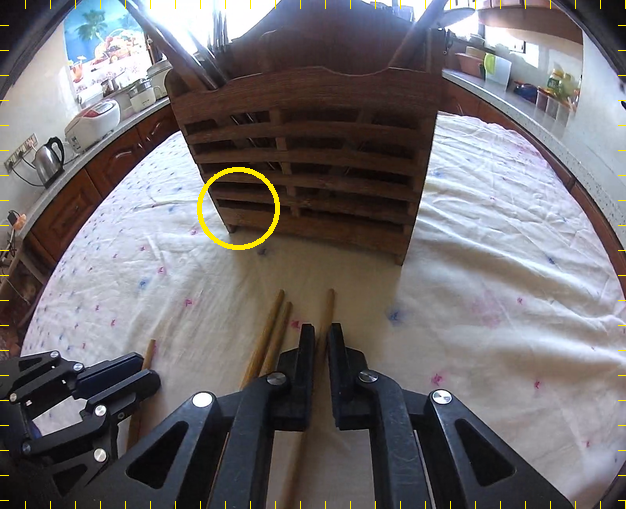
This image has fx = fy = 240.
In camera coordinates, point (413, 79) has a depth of 66 millimetres.
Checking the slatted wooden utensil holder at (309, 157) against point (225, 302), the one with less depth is the slatted wooden utensil holder at (309, 157).
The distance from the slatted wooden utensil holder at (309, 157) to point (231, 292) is 96 millimetres.
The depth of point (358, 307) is 136 millimetres.
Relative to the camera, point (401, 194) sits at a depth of 112 millimetres.
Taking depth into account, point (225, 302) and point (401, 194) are 122 millimetres apart.
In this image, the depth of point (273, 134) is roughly 106 millimetres.
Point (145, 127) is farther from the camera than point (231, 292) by 682 millimetres.
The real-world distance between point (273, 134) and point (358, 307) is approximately 105 millimetres.
